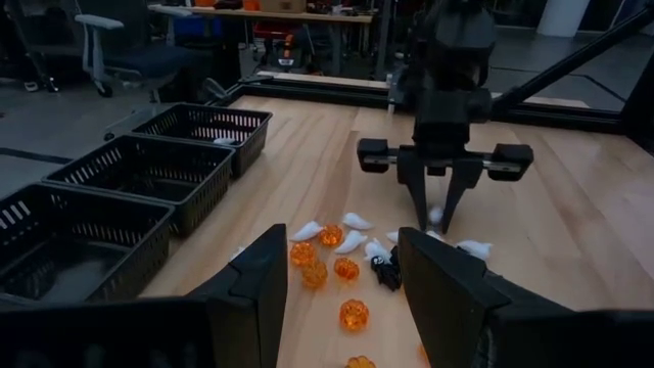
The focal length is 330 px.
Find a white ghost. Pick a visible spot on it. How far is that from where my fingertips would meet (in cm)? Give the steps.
Where the fingertips would meet: pixel (360, 244), depth ≈ 11.0 cm
White ghost: pixel (355, 238), depth ≈ 31.9 cm
Forward = object depth - fingertip depth = 31.9 - 11.0 = 20.9 cm
Right of the fingertips ≈ 1.5 cm
Down from the fingertips ≈ 3.1 cm
Distance = √(forward² + right² + down²) = √(20.9² + 1.5² + 3.1²) = 21.2 cm
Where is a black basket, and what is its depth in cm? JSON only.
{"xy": [174, 173], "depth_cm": 41.0}
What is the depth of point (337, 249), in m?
0.312
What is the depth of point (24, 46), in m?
2.955
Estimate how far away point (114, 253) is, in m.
0.307
